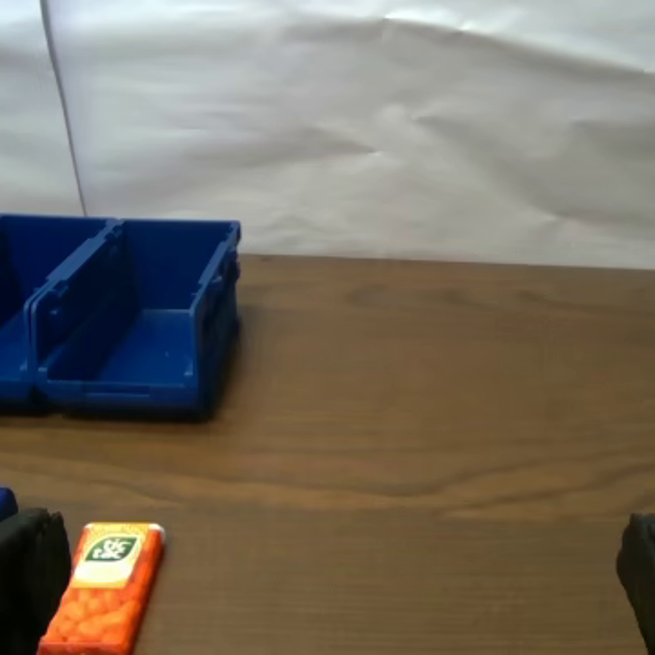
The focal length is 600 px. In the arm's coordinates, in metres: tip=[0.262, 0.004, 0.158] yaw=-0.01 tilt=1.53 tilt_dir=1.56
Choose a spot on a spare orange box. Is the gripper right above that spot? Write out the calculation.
Spare orange box: pixel (104, 583)
Spot straight below the gripper: below the picture
Gap right in the picture ≈ -0.105 m
Gap up in the picture ≈ 0.094 m
Picture right, in the arm's axes = (cos(yaw), sin(yaw)) = (cos(-0.01), sin(-0.01)) = (1.000, -0.010)
Picture up, in the arm's axes = (-sin(yaw), cos(yaw)) = (0.010, 1.000)
Move = gap right × picture right + gap up × picture up = -0.105 × (1.000, -0.010) + 0.094 × (0.010, 1.000) = (-0.104, 0.095) m
Target = tip + move = (0.262, 0.004) + (-0.104, 0.095) = (0.158, 0.099) m
Length of the move = √((-0.104)² + 0.095²) = 0.141 m
Lined up (within 0.02 m)? 0.141 ≥ 0.02, so no
